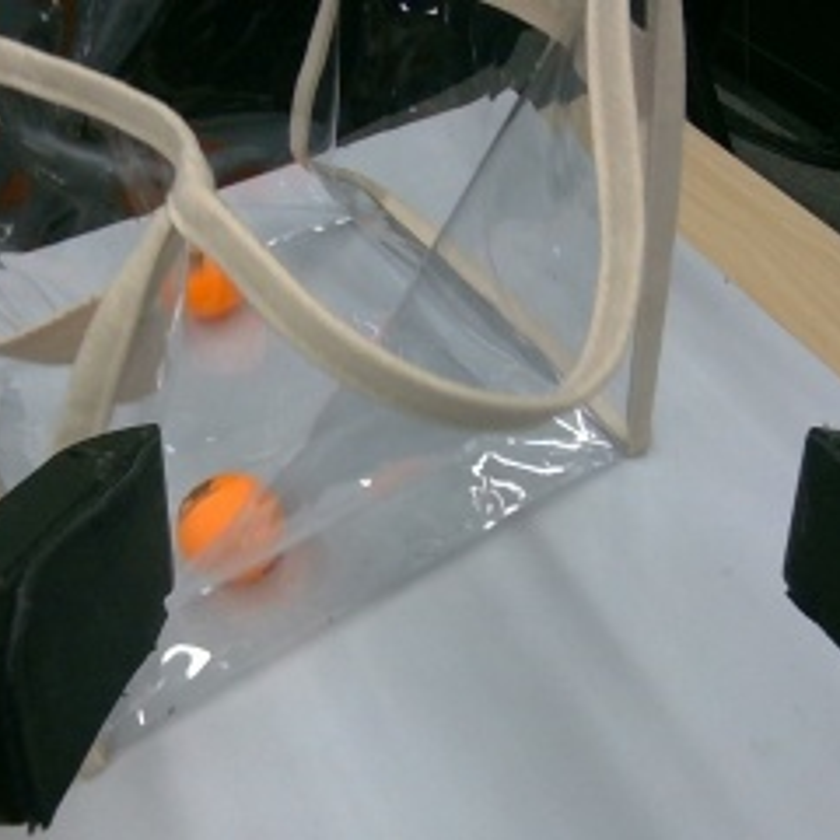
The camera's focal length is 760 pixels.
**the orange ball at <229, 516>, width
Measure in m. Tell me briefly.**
0.038 meters

